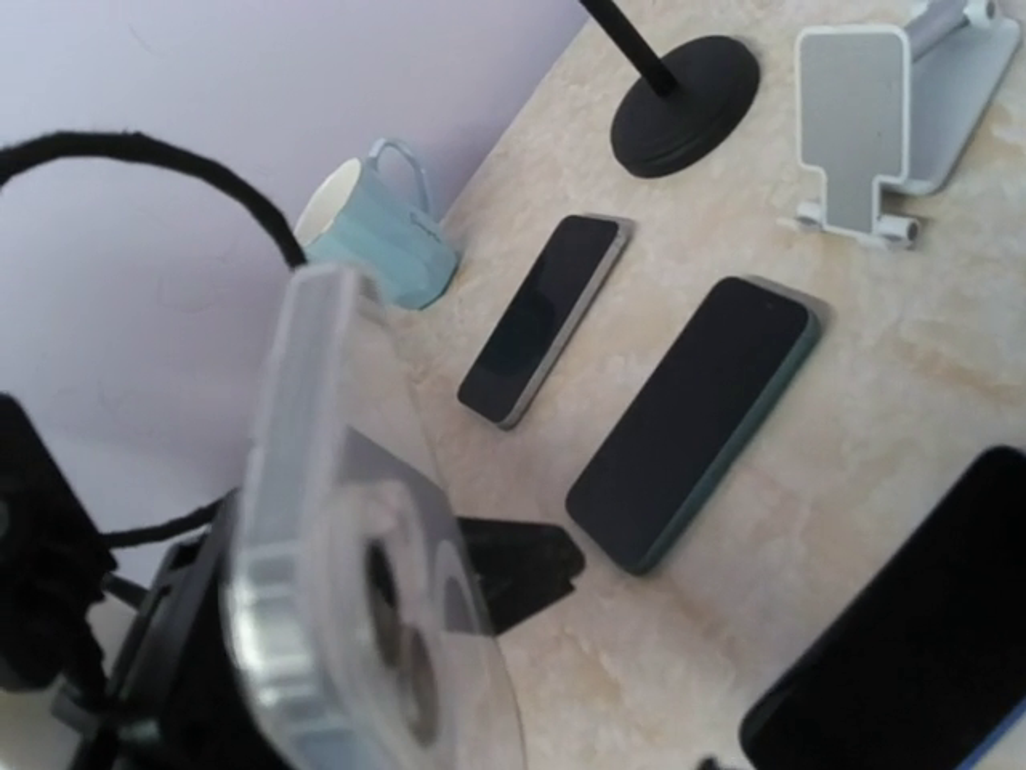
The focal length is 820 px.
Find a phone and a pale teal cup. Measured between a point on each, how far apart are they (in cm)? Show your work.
Phone: pixel (728, 368), depth ~ 37.3 cm
Pale teal cup: pixel (355, 223), depth ~ 57.5 cm
Gap across the image ~ 23.7 cm
Depth gap = 57.5 - 37.3 = 20.2 cm
Straight-line distance = sqrt(gap across the image**2 + depth gap**2) = sqrt(23.7**2 + 20.2**2) = 31.1 cm
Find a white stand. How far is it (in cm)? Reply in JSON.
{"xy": [888, 121], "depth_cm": 32.3}
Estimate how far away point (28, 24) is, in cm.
55.4
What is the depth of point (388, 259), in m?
0.603
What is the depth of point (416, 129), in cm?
72.6
